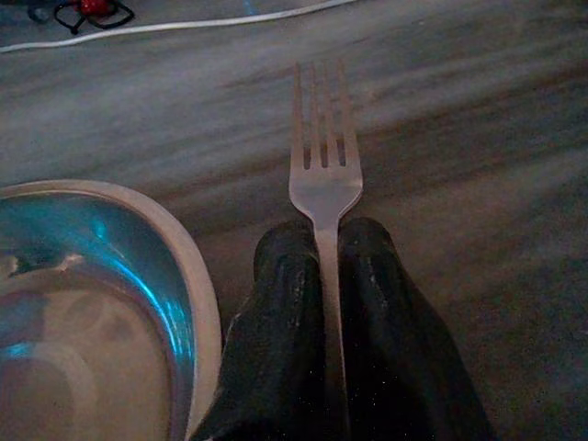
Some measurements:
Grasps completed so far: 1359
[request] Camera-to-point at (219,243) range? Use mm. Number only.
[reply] 120
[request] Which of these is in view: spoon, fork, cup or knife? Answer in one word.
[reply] Fork
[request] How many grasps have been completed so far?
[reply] So far, 1359 grasps have been completed.
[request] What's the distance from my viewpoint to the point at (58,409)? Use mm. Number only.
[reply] 99
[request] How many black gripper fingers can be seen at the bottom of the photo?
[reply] There are two black gripper fingers.
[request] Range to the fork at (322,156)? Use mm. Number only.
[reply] 138
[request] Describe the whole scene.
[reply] A gripper with dark fingers is lined up with a piece of metal cutlery over a grey, streaked surface. Part of a shiny, rounded metal dish shows on the left. A pale cable runs across the top, near a small red and black item.
